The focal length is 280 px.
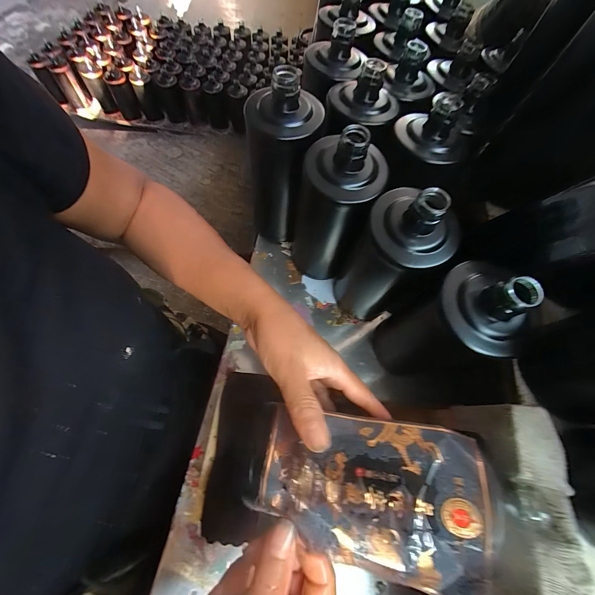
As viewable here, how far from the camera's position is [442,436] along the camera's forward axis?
0.185 meters

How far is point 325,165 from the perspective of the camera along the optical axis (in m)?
0.248

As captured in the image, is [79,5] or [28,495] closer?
[28,495]

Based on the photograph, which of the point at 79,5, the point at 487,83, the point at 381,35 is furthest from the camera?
the point at 79,5

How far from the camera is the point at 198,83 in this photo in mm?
1058

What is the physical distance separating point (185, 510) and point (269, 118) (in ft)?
1.275

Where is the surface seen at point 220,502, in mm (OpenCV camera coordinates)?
(-68, 181, 245)

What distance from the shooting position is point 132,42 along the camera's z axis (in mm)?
1156

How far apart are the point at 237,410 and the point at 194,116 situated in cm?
128.9

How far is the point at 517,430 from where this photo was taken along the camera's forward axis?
0.193 metres

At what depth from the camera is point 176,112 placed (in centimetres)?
116.8

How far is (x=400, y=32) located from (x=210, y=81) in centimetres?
93.6

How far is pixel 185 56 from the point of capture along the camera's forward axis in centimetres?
109.3

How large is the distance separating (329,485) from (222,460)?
0.124 m

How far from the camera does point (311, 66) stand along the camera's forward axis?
320 mm

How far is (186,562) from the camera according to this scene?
258mm

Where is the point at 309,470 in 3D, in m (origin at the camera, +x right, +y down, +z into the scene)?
(0.008, 0.115, 0.185)

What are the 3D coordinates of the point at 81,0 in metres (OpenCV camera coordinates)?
(-1.291, -1.771, 1.658)

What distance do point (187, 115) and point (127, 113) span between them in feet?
0.829

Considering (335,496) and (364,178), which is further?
(364,178)

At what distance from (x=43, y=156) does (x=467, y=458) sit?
0.343 metres

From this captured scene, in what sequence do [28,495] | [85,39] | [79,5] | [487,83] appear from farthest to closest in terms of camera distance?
[79,5] → [85,39] → [487,83] → [28,495]
